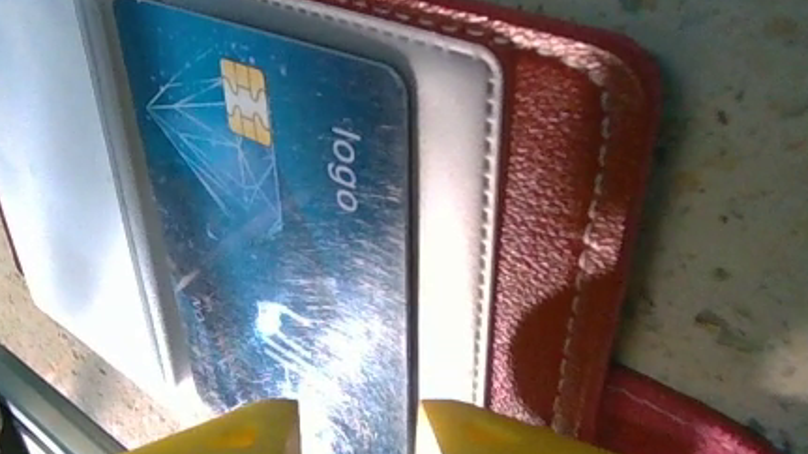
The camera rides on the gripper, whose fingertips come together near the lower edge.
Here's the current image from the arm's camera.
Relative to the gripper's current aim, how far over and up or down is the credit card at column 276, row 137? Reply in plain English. To aim the arm at the credit card, jog it 1.1 cm to the left and 3.3 cm up.
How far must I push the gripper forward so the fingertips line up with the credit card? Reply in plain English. The forward distance from the fingertips along the gripper's axis to the credit card is 1.8 cm.
